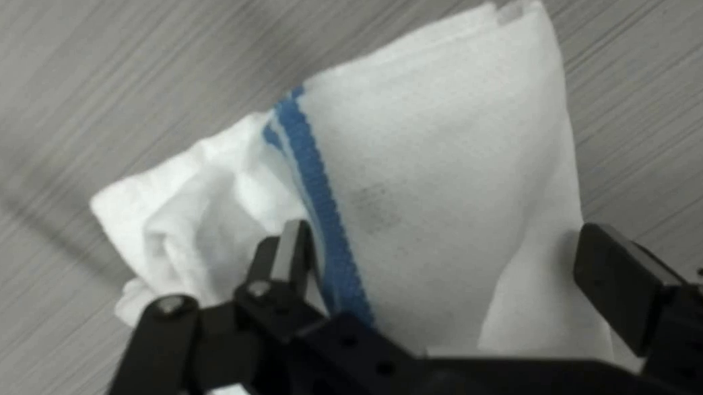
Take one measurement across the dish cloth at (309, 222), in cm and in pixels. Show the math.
Actual size ≈ 14.7 cm
Endpoints: (122, 255), (576, 176)
Apparent size = √((576 - 122)² + (255 - 176)²) = 461 px
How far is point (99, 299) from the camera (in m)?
0.18
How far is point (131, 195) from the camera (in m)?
0.16
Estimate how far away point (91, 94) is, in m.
0.14
